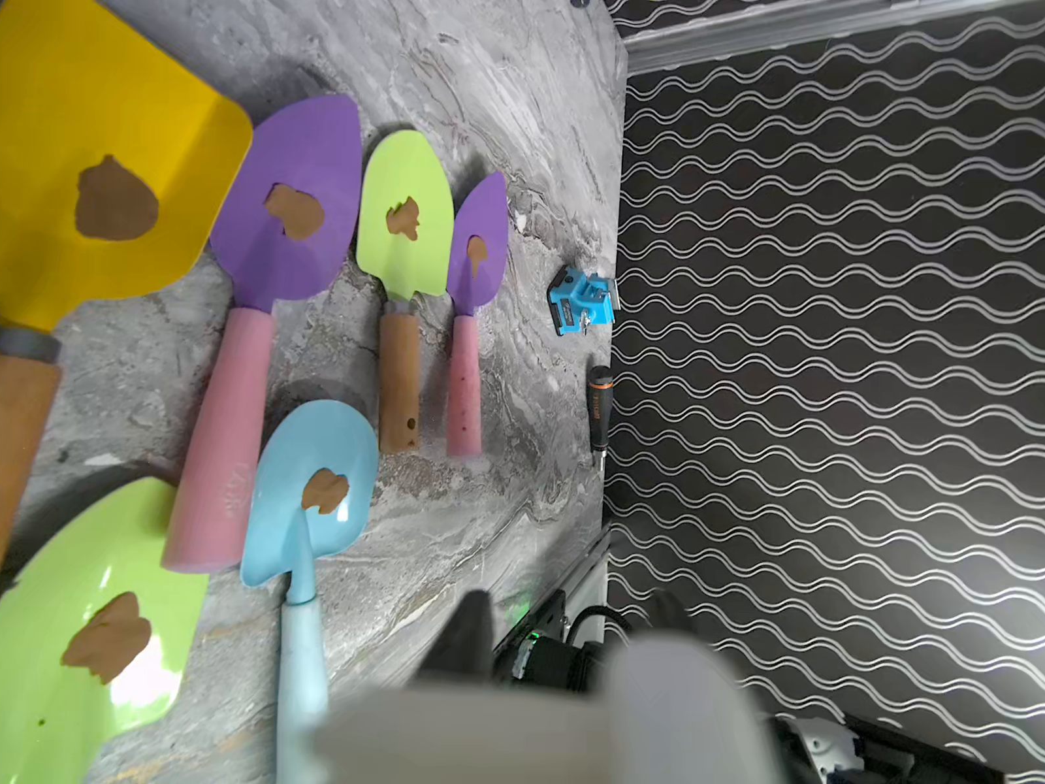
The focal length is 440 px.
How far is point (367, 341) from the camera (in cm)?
27.3
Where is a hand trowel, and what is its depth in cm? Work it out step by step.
Location: (406, 197)
Edge pixels: (380, 447), (416, 132)
Span in pixels = sqrt((416 - 380)**2 + (447 - 132)**2) = 317 px
Physical span ~ 19.1 cm
Depth = focal length * physical span / span in pixels = 440 * 19.1 / 317 = 26.5 cm
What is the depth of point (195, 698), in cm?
20.0
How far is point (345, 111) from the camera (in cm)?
22.5
